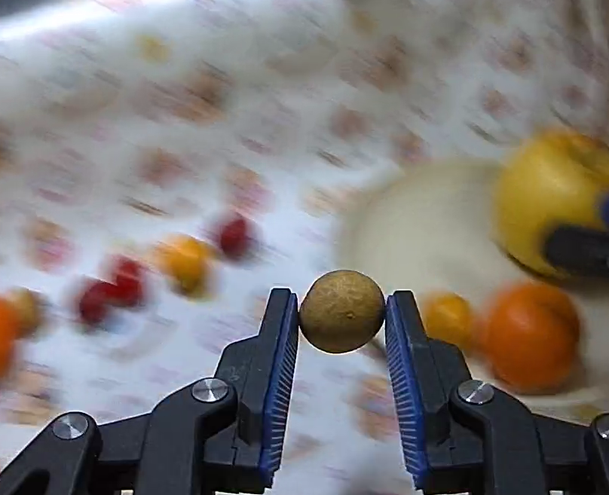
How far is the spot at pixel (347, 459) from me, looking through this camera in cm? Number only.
18
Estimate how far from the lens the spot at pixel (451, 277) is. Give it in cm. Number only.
26
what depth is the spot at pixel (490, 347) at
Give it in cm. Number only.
19
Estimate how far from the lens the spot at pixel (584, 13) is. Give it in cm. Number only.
33
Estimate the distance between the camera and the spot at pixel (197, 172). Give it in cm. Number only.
28
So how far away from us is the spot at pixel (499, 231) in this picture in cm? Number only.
26
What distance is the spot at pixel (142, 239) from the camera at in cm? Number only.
28
